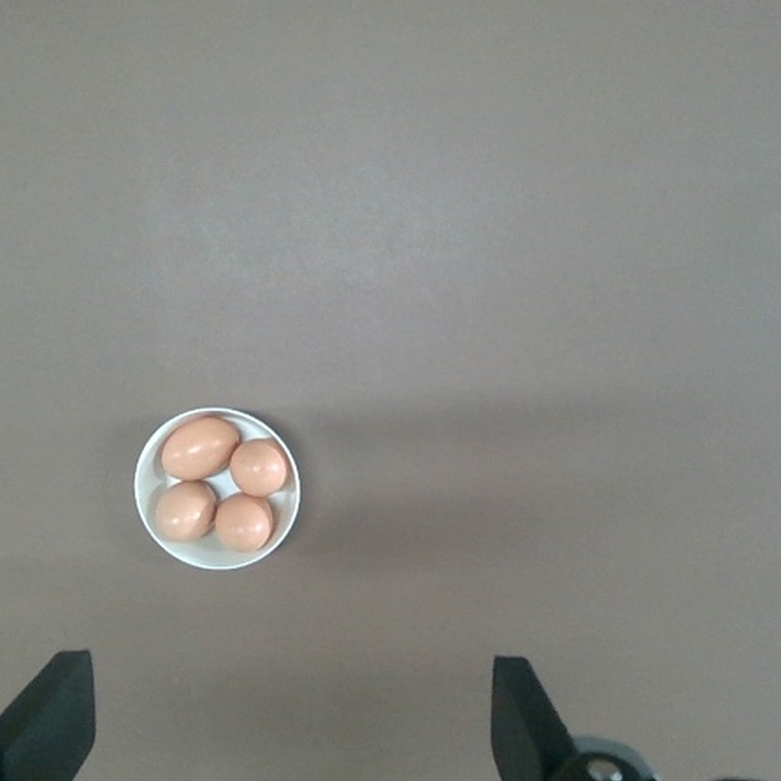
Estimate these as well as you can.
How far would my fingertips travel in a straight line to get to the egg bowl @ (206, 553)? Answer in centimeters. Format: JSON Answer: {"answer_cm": 35.2}
